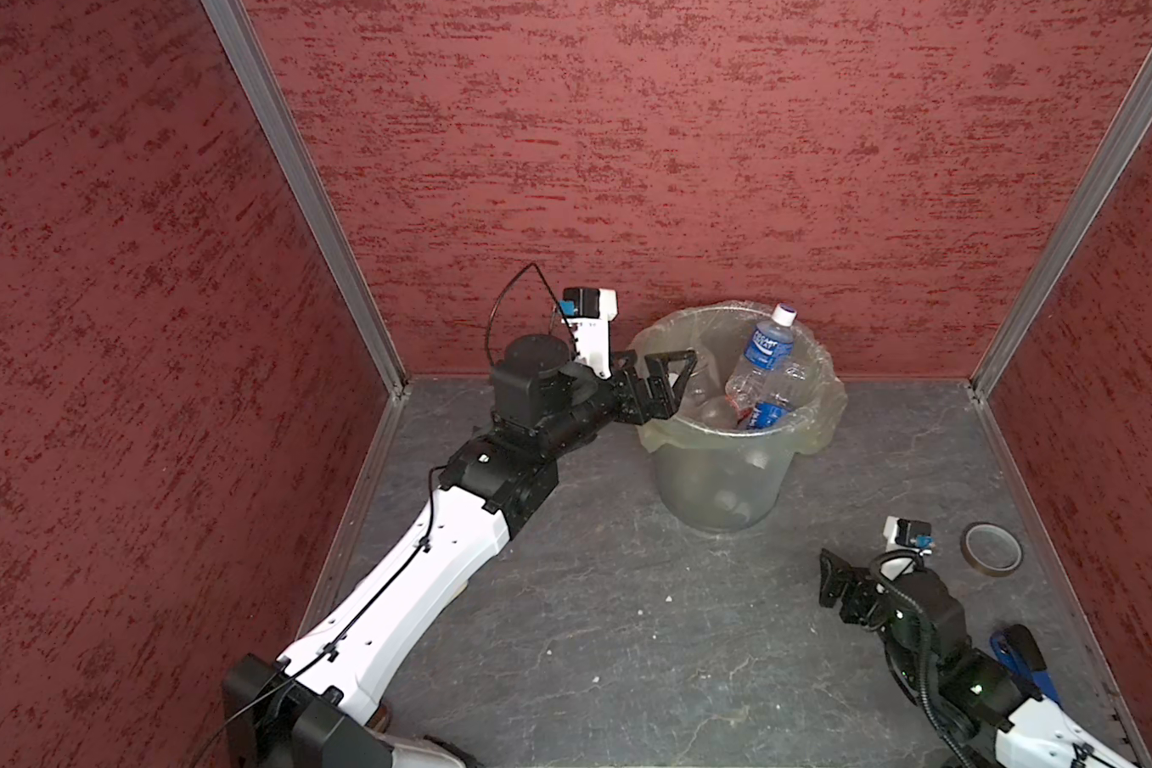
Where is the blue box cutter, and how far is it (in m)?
(1017, 646), 0.854 m
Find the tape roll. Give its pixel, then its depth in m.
(991, 548), 1.003 m
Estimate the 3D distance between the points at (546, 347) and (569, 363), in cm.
2.6
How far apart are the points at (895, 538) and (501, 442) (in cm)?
46.6
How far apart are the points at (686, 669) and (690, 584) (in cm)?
13.4
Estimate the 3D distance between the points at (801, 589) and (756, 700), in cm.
18.5
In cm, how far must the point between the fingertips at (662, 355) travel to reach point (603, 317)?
11.0
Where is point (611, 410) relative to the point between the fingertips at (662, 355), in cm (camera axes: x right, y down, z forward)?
-5.2, 6.7, -7.9
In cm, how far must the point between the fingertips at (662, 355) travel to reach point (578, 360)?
12.3
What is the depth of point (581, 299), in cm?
60.6
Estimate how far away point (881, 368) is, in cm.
125.3
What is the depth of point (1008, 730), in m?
0.558
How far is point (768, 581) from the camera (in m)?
0.967
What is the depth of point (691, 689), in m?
0.862
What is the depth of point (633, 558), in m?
0.991
